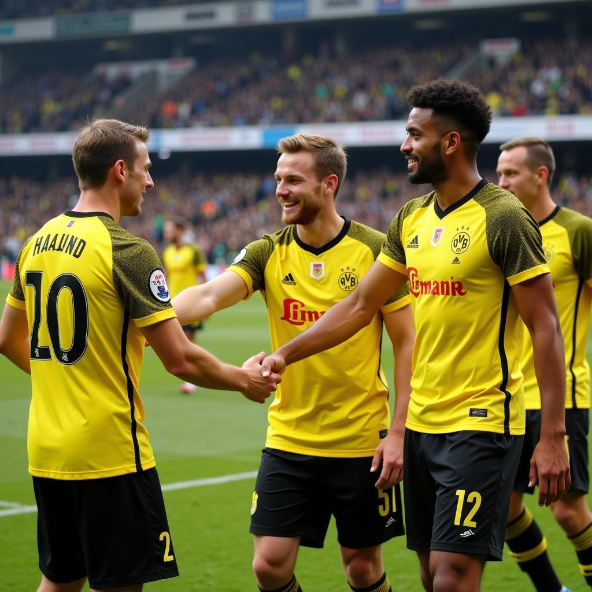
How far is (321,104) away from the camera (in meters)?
42.8

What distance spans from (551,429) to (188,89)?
152 feet

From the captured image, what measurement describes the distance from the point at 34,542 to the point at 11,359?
2.62 metres

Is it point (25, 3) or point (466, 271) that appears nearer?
point (466, 271)

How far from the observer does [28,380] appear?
14.0 m

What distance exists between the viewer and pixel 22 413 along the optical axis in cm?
1121

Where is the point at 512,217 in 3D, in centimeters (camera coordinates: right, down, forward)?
(84, -31, 370)

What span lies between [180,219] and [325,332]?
9998 mm

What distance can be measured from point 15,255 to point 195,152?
34.1ft

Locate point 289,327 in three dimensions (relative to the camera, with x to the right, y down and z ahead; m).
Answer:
(-0.03, 0.15, 4.55)

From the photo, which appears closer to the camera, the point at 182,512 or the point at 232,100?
the point at 182,512

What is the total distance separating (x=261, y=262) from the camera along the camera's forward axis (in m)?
4.65

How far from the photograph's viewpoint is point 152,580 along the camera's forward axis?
3.54 metres

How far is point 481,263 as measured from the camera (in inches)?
147

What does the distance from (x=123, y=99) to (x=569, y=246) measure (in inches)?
1825

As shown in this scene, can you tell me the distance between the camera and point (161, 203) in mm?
44875

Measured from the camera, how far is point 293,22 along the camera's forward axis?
1832 inches

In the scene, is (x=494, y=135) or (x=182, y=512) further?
(x=494, y=135)

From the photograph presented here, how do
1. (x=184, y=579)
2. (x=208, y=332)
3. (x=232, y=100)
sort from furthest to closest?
1. (x=232, y=100)
2. (x=208, y=332)
3. (x=184, y=579)

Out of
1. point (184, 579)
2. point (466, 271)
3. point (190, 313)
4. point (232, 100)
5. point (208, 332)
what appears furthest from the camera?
point (232, 100)

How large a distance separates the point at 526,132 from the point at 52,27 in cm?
2831

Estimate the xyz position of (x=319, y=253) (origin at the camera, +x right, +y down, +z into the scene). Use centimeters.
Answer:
(11, -20, 456)

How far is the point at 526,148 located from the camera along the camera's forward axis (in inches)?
217
